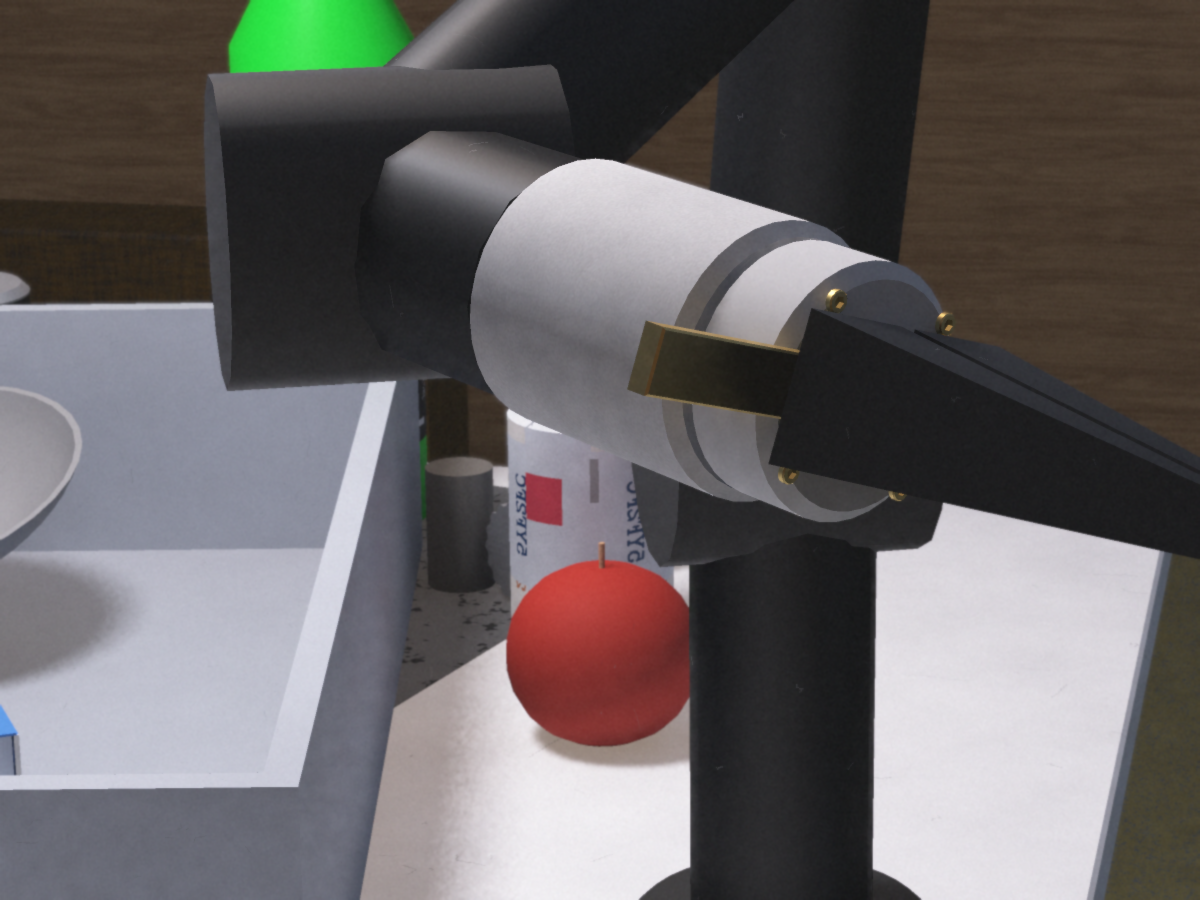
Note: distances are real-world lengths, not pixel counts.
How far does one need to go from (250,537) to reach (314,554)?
33 millimetres

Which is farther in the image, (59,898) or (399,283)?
(59,898)

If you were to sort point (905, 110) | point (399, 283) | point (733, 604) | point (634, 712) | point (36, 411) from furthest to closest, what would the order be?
point (36, 411) > point (634, 712) > point (733, 604) > point (905, 110) > point (399, 283)

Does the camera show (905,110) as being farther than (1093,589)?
No

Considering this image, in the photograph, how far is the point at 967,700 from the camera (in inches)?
52.37

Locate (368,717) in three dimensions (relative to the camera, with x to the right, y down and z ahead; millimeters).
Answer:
(-85, 99, 1193)

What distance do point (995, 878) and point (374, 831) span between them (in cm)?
23.1

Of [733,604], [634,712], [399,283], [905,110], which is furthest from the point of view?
[634,712]

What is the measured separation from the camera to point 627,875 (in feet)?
3.82

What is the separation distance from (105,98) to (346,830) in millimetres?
3120

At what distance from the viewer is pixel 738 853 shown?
1.02 m

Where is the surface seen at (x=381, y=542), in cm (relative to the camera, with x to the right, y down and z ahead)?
(-8.6, 3.6, 126.9)

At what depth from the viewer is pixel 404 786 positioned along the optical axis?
4.092 feet

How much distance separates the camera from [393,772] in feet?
4.14

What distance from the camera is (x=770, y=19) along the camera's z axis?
84.6 cm

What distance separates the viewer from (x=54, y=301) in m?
2.97

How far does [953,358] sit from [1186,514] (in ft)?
0.22

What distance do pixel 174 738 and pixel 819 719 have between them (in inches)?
14.81

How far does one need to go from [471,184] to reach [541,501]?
2.023ft

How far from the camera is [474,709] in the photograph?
132.7 cm

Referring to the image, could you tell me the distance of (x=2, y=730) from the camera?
3.987 feet

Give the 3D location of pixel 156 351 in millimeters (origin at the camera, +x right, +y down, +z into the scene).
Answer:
(-206, -46, 1501)

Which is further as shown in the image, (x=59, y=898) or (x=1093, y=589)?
(x=1093, y=589)
